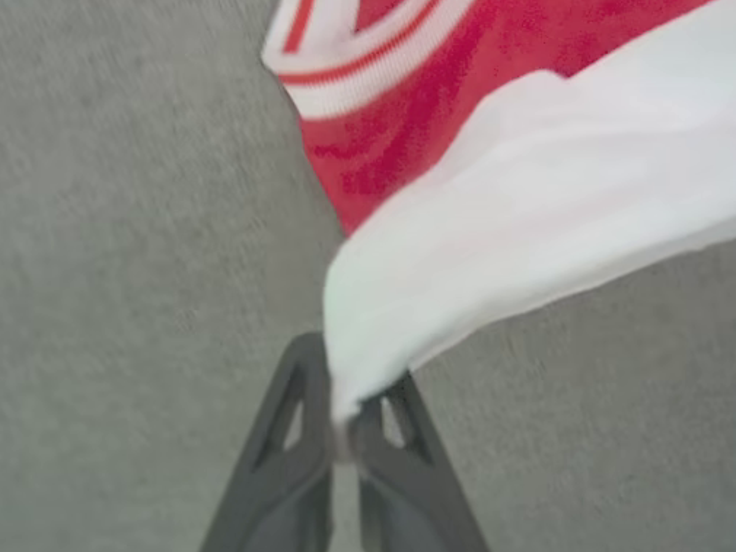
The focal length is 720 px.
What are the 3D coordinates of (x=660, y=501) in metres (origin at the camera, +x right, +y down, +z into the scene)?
(0.084, 0.064, 0.209)

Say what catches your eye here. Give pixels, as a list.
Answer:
- sleeve (710, 123)

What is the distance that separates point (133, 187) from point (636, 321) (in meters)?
0.144

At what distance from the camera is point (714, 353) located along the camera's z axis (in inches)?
7.99

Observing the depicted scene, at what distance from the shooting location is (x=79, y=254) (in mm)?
198

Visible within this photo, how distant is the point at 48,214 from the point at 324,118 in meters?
0.081

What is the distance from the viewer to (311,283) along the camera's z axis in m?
0.199

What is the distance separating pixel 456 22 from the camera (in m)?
0.182

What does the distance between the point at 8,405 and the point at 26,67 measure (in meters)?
0.095

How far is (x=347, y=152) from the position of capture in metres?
0.190

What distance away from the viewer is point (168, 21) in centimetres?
19.7

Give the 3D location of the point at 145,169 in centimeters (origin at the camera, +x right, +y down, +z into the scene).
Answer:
(-6.2, -3.0, 19.7)

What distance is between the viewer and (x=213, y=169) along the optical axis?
7.74 inches

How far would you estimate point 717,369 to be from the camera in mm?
204

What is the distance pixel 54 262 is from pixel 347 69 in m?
0.097
